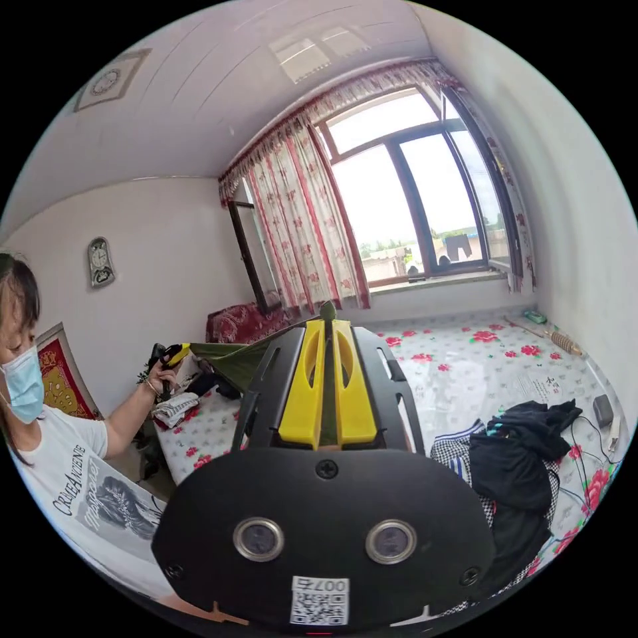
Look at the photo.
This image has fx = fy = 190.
> Do you think the bed seen at x=465, y=372 or point x=391, y=269 is closer to the camera? Answer in JSON.
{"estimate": "bed seen at x=465, y=372"}
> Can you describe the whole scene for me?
A fisheye view shows a bright room with white walls, a large window and a wide surface covered in a floral sheet with clothes lying on it. A black gripper with yellow fingers fills the middle foreground and holds some green fabric. On the left, a person in a face mask and a white printed T-shirt is reaching toward the same fabric.
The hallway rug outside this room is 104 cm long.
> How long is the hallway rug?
104 cm
> Is point x=368, y=395 in front of point x=181, y=379, as seen from the camera? Answer in JSON.
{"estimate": true}
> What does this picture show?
It shows a gripper holding green fabric in a room where a masked person is handling cloth beside a flower-patterned bed.
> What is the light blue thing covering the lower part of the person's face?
It is a face mask.
